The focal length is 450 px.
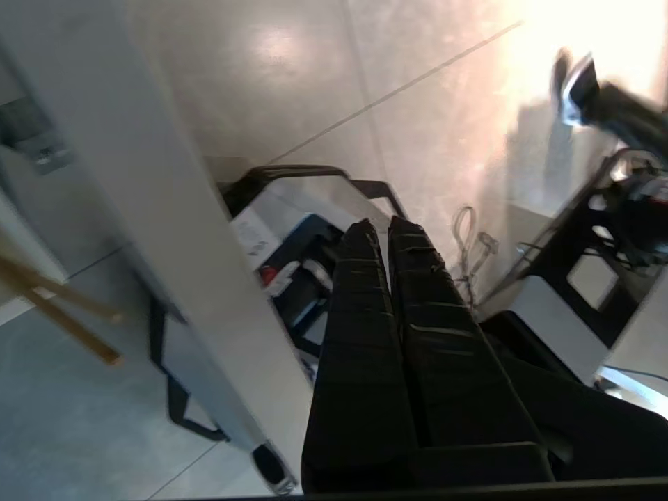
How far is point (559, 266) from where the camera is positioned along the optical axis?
1.614ft

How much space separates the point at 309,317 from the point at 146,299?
34.5cm

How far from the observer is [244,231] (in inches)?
28.78

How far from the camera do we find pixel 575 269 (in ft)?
1.636

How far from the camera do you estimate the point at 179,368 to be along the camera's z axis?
74.4 cm

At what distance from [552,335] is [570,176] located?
1659mm

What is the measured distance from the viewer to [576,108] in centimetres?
156.0

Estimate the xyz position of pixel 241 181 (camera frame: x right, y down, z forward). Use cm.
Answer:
(-15.3, -11.3, 75.5)

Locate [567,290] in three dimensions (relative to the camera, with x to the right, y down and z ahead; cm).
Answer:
(25.6, 4.4, 48.6)

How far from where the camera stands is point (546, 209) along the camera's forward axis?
6.060 ft

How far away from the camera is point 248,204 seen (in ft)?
2.366

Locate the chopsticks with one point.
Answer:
[10,278]

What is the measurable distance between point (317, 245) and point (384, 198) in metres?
0.205

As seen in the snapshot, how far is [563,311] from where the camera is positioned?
477mm
